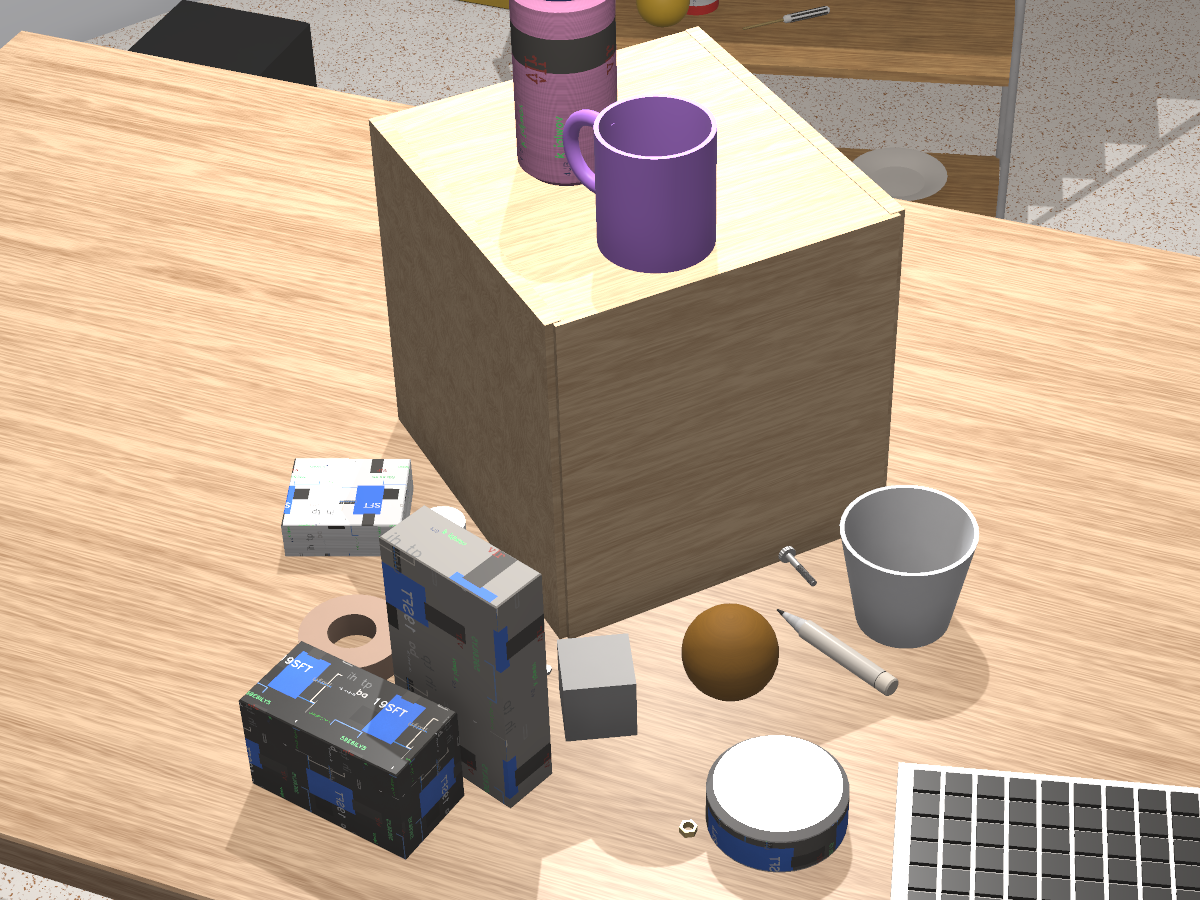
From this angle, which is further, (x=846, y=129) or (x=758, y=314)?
(x=846, y=129)

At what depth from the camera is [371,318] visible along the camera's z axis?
1833 millimetres

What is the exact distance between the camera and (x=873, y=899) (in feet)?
4.520

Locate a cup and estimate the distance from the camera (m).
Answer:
(907, 546), 1.566 m

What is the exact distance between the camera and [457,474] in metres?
1.645

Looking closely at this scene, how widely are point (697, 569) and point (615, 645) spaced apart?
0.113 m

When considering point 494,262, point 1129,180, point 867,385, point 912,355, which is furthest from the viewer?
point 1129,180

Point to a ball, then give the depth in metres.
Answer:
[730,652], 1.464 metres

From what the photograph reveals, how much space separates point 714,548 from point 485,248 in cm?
26.4

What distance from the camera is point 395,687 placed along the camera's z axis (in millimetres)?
1418

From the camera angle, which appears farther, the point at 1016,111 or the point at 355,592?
the point at 1016,111

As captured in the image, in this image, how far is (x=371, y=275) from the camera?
6.161 ft

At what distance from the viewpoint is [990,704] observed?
149.7 centimetres

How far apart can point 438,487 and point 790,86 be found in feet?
7.604

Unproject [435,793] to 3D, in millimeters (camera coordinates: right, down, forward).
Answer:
(-98, 205, 1412)

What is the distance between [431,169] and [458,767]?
385 mm

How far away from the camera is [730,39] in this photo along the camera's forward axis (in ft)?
11.200

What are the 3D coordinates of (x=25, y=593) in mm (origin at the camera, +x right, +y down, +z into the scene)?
(-387, 97, 1599)

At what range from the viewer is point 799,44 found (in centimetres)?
339.8
